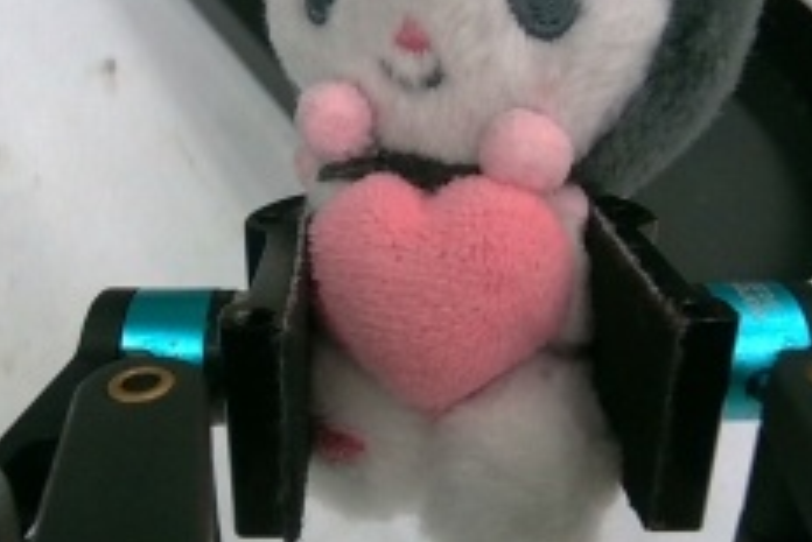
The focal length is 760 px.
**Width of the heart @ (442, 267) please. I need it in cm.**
Somewhere near 3 centimetres.

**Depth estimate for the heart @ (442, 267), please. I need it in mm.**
Roughly 84 millimetres from the viewpoint.

